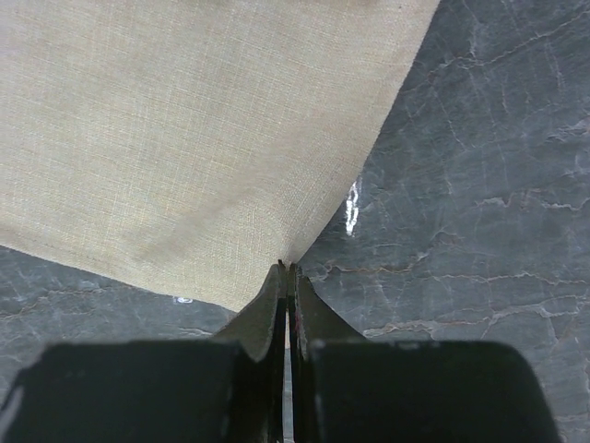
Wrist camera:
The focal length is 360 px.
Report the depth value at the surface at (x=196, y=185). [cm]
16.5 cm
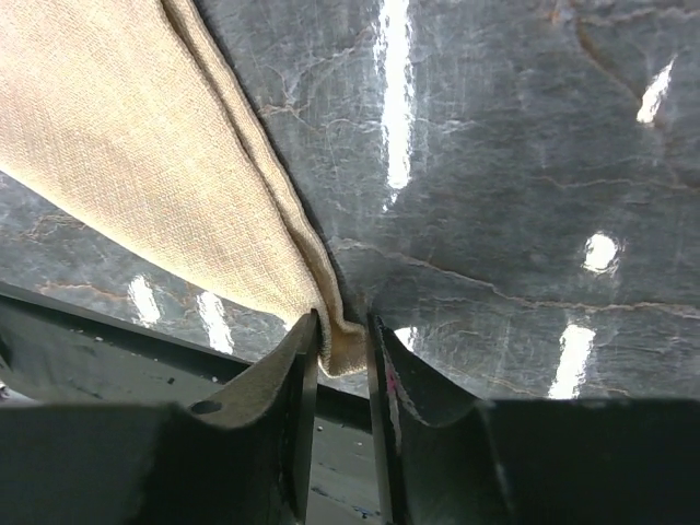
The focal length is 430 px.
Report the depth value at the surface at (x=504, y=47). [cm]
9.1 cm
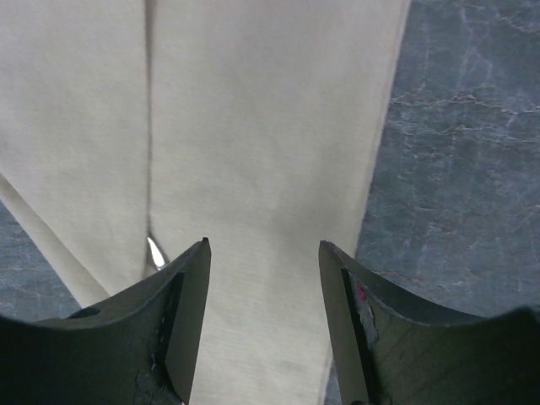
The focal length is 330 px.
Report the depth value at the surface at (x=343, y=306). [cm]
10.2 cm
